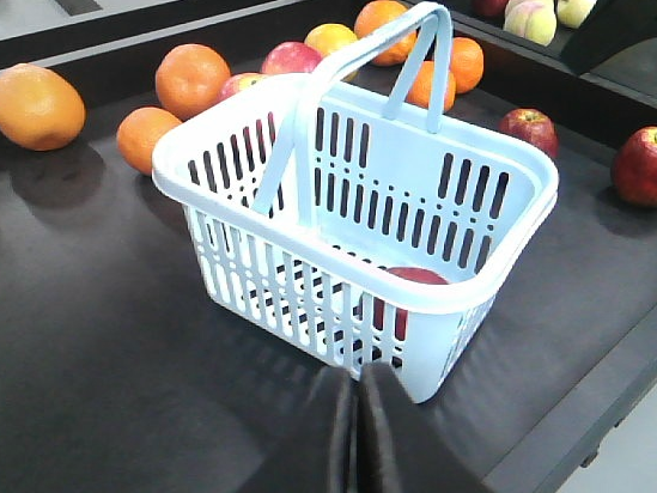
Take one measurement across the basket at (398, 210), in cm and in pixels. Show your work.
Physical size ≈ 28.0 cm
Endpoints: (223, 306), (523, 142)
Apparent size = √((523 − 223)² + (306 − 142)²) = 342 px
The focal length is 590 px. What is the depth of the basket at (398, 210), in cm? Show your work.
Distance = focal length × physical size / apparent size = 590 × 28.0 / 342 = 48.3 cm
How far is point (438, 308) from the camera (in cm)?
35.4
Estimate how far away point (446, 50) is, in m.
0.44
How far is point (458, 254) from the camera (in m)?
0.54
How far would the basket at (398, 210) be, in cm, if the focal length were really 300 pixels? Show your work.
Distance = focal length × physical size / apparent size = 300 × 28.0 / 342 = 24.6 cm
